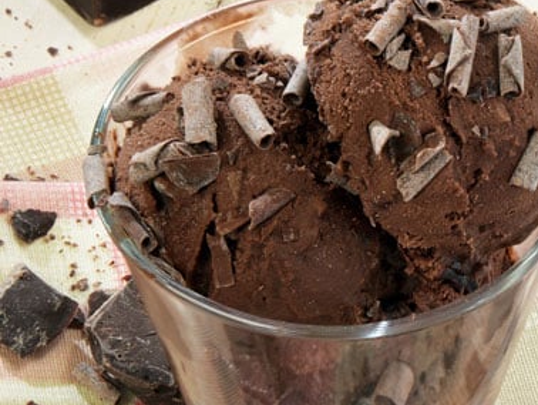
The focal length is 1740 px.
What's the chocolate shaving at (461, 56)'s width? Tell me briefly. -> For the chocolate shaving at (461, 56), the width is 0.4 cm.
How far does the chocolate ice cream scoop at (444, 113) lie from the point of view of this shot? Use a full sentence. -> Relative to the camera, the chocolate ice cream scoop at (444, 113) sits at a depth of 28.8 cm.
How long would the chocolate shaving at (461, 56) be if I held it up to a ruler? Use a full sentence. -> Lengthwise, the chocolate shaving at (461, 56) comes in at around 1.3 cm.
Estimate depth: the chocolate shaving at (461, 56). Use a full sentence. -> From the lens, the chocolate shaving at (461, 56) is about 28.4 cm away.
